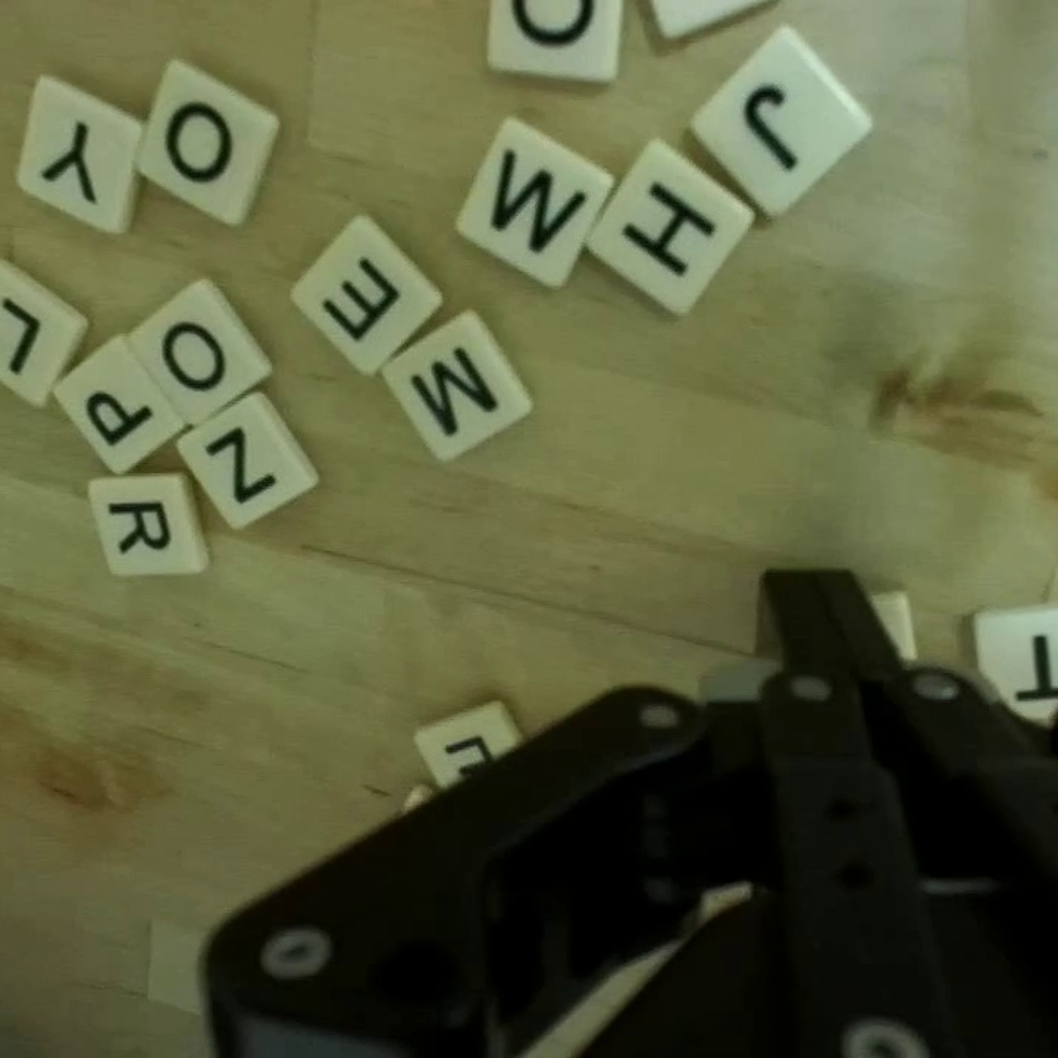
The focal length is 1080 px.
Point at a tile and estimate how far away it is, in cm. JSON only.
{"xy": [369, 299], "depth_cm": 17.2}
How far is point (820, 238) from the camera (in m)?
0.159
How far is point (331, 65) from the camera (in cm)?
16.4
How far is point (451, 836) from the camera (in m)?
0.100
